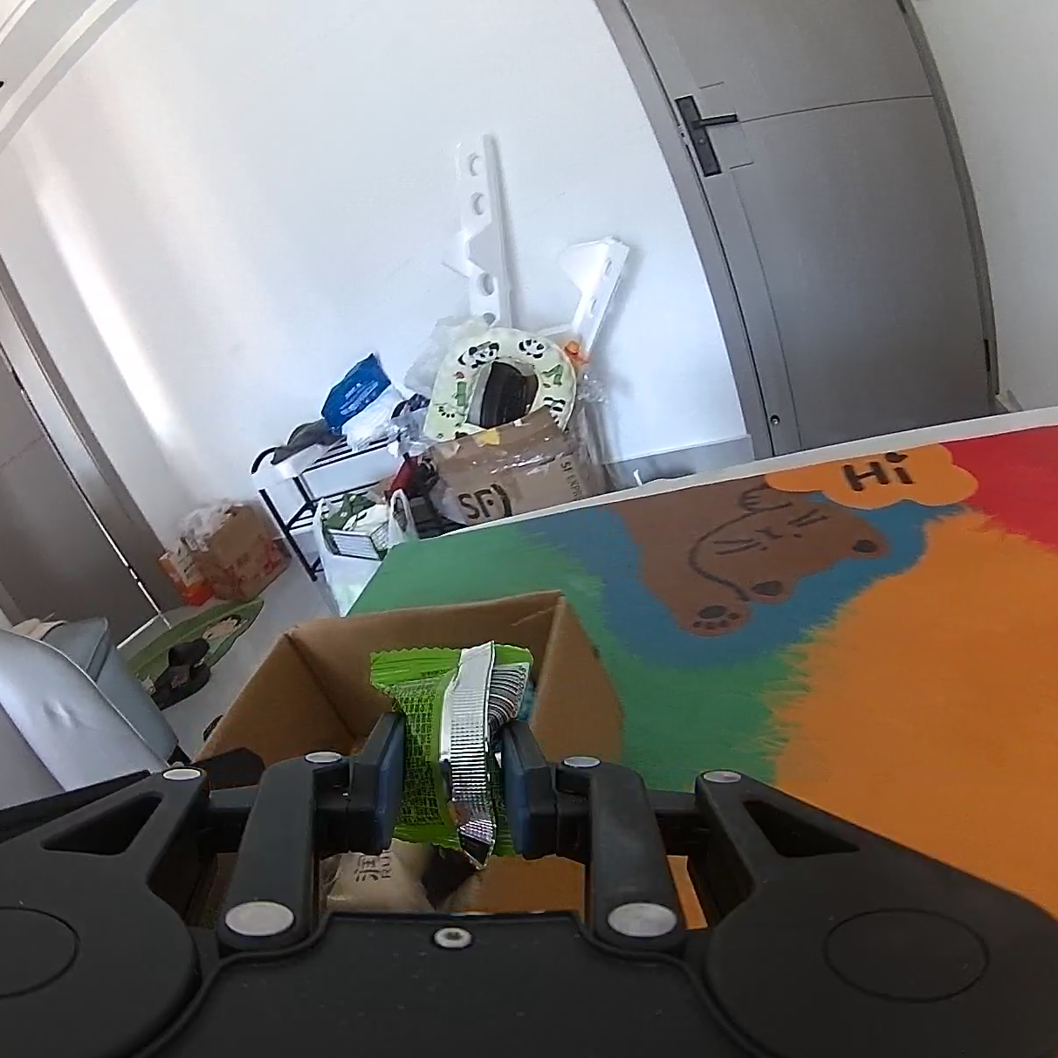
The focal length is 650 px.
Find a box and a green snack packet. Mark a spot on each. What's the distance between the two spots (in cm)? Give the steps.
Box: at (523, 466), depth ≈ 172.9 cm
Green snack packet: at (416, 679), depth ≈ 13.1 cm
Offset in the image plane ≈ 36.8 cm
Depth offset = 172.9 - 13.1 = 159.8 cm
Distance = √(offset in the image plane² + depth offset²) = √(36.8² + 159.8²) = 164.0 cm
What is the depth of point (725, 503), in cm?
44.8
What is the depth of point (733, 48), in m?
1.134
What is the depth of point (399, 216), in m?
1.693
